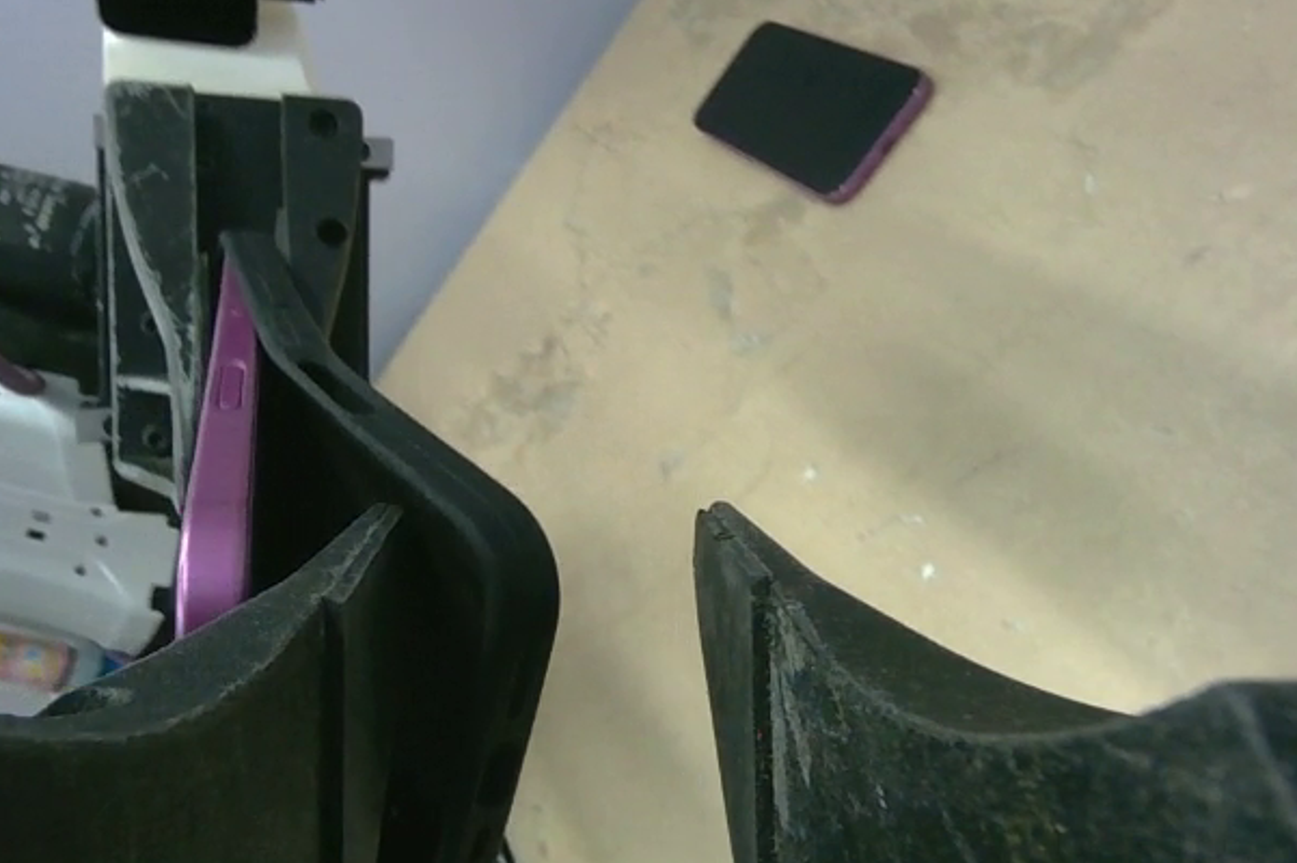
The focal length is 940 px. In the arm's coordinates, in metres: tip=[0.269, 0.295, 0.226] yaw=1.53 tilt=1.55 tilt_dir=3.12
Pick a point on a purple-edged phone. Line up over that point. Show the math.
Purple-edged phone: at (219, 495)
Where the gripper would land: (553, 520)
Error right in the picture ≈ -0.018 m
Error up in the picture ≈ -0.007 m, after correcting for the viewing angle (in raw pixels, the point is above the landing spot)
Picture right, in the arm's axes = (cos(yaw), sin(yaw)) = (cos(1.53), sin(1.53)) = (0.041, 0.999)
Picture up, in the arm's axes = (-sin(yaw), cos(yaw)) = (-0.999, 0.041)
Move = error right × picture right + error up × picture up = -0.018 × (0.041, 0.999) + (-0.007) × (-0.999, 0.041) = (0.006, -0.018) m
Goal = tip + move = (0.269, 0.295) + (0.006, -0.018) = (0.275, 0.277) m
Length of the move = √(0.006² + (-0.018)²) = 0.019 m
Lined up before moving (within 0.02 m)? 0.019 < 0.02, so yes
